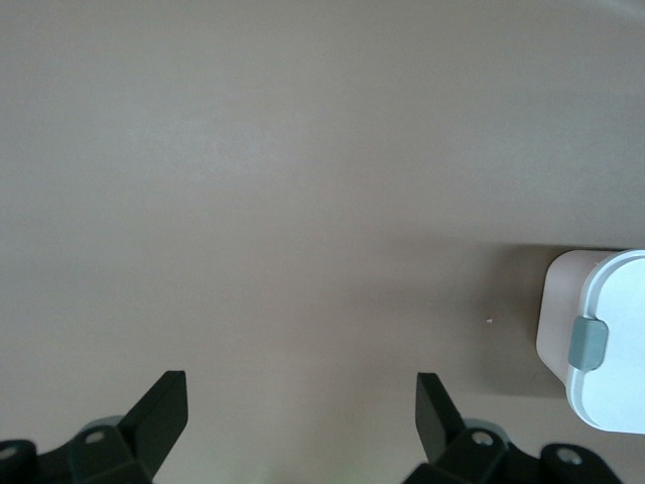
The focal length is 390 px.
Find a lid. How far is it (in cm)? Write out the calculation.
Pixel: (606, 382)
Opposite edges: (605, 259), (605, 430)
Size in the image = 430 - 259 = 171 px
Actual size ~ 21.9 cm
Depth = focal length * actual size / size in the image = 390 * 21.9 / 171 = 49.9 cm
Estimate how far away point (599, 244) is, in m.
0.613
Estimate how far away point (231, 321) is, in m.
0.639
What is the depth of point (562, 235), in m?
0.612
